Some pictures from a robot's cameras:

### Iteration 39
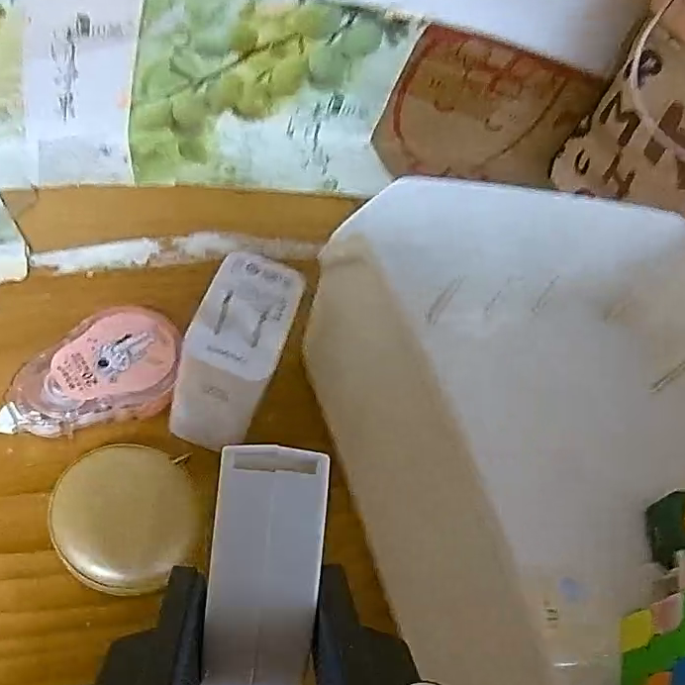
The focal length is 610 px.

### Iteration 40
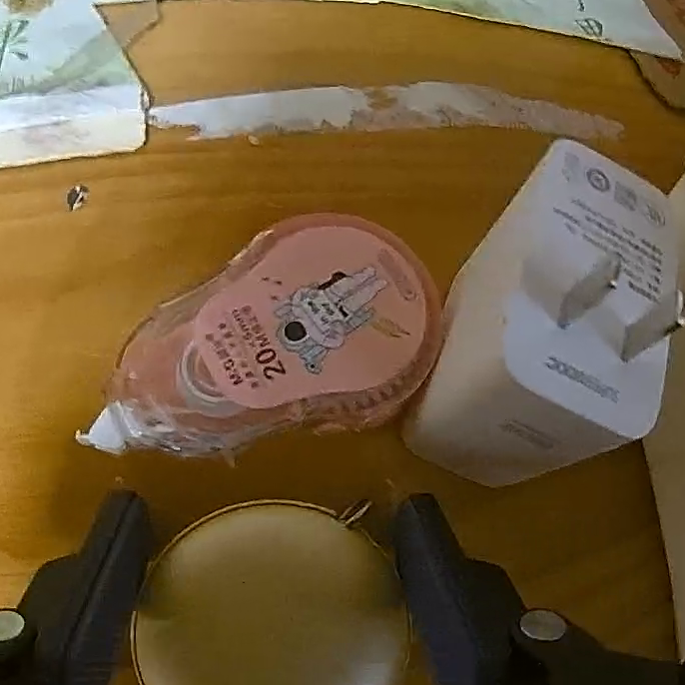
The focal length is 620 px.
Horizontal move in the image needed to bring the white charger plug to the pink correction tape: left.
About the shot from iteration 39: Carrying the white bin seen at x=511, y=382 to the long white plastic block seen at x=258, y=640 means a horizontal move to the left in the frame.
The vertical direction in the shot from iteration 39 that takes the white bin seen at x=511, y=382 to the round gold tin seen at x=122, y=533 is down.
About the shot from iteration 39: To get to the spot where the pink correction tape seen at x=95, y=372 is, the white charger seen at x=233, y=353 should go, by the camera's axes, 5.4 centimeters to the left, 0.3 centimeters down and 2.9 centimeters forward.
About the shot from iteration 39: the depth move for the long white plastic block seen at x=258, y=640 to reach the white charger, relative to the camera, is farther
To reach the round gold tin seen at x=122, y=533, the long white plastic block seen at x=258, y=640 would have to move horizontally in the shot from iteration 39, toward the left.
